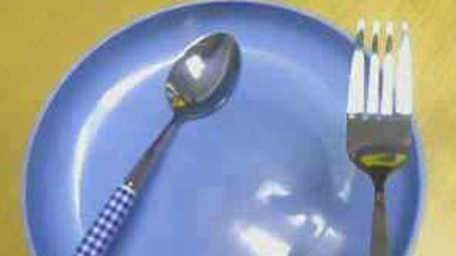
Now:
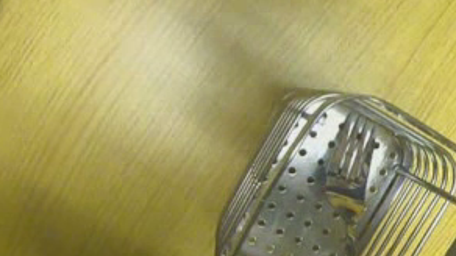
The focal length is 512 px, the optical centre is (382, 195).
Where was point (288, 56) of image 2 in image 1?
out of view
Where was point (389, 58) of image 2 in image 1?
out of view
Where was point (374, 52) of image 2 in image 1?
out of view
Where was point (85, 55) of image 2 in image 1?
out of view
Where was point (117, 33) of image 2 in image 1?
out of view
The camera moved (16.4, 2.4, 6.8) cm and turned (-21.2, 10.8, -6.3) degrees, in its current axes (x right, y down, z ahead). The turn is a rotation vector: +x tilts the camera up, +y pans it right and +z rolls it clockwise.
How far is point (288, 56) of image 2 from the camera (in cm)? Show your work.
Match in image 1: out of view, so can't triangulate
Depth by eye ≈ 25.1 cm
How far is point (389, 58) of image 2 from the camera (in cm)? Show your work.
Match in image 1: out of view, so can't triangulate
Depth by eye ≈ 26.6 cm
